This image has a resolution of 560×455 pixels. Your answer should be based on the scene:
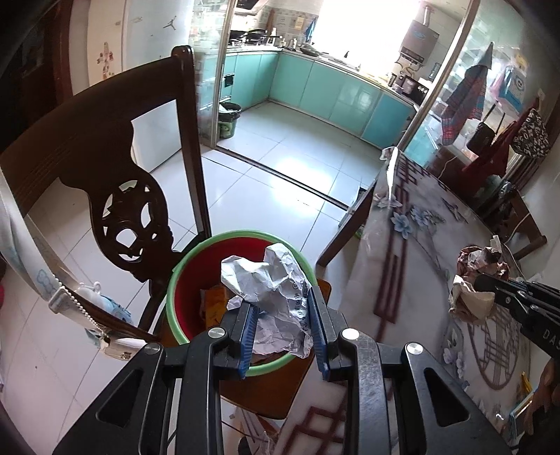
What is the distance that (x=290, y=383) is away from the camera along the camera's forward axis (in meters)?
0.450

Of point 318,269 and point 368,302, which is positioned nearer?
point 368,302

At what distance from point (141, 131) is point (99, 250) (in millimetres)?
772

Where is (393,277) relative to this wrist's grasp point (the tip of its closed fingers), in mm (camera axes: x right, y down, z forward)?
(182, 31, 178)

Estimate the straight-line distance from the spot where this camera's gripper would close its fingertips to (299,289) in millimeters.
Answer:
23

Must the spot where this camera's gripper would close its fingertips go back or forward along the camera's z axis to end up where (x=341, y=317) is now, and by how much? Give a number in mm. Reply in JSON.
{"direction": "back", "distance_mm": 38}

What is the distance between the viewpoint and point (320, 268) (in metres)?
1.181

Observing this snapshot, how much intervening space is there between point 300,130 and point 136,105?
215.2cm

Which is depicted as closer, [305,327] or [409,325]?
[305,327]

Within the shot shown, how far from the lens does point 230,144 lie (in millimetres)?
1689

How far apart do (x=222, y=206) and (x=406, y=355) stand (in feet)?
4.287

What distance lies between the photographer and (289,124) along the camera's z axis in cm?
214.1

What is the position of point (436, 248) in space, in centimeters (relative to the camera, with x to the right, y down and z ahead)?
(34.1, 2.7, 38.0)

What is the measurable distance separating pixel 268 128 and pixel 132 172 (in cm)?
197.1

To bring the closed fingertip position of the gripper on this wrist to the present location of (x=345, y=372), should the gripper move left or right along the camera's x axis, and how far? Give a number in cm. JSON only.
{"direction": "right", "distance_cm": 2.4}

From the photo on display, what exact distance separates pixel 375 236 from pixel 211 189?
120.0cm

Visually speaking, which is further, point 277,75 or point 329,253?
point 277,75

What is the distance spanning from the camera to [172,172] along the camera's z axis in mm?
1359

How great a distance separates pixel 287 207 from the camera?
55.03 inches

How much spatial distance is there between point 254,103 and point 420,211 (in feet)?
8.019

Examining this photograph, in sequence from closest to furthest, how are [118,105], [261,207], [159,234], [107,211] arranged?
[118,105], [107,211], [159,234], [261,207]

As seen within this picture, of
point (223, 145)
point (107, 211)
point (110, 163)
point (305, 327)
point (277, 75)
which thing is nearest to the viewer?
point (305, 327)

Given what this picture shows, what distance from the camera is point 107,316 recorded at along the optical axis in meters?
0.265

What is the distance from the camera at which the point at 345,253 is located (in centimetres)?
128.0

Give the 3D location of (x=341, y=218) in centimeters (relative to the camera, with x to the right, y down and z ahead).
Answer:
(42.0, -12.2, 144.7)

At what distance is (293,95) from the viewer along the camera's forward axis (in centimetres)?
229.6

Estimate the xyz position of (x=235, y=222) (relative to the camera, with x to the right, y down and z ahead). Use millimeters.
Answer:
(-261, -82, 1239)
